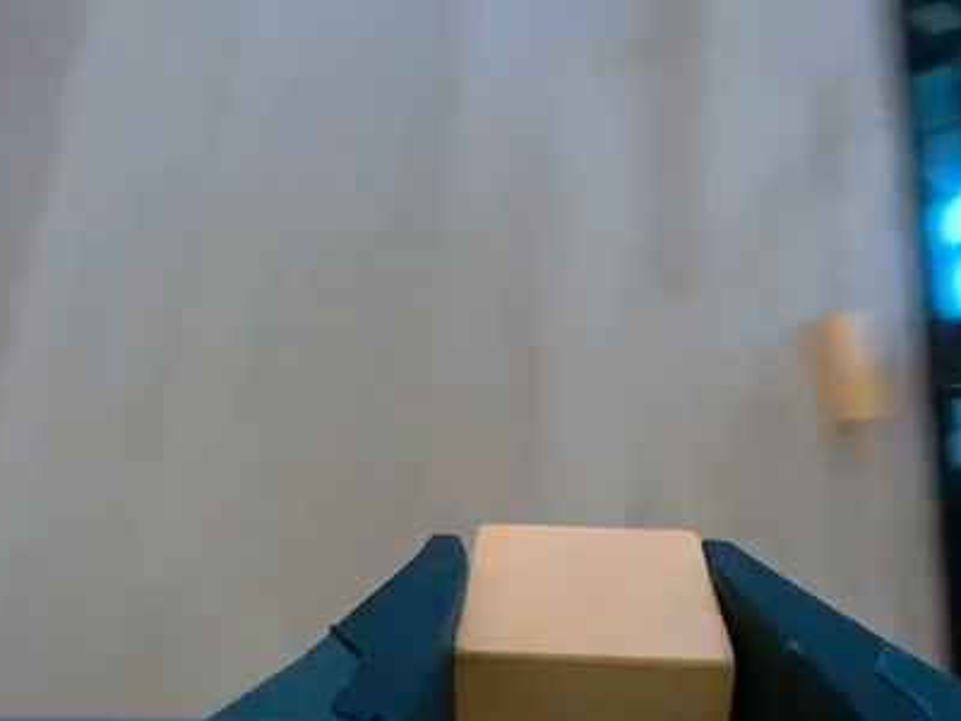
- Give the straight-line distance between the pale tan block at pixel [594, 686] and the tool tip. Answer in inches.
- 1.0 inches.
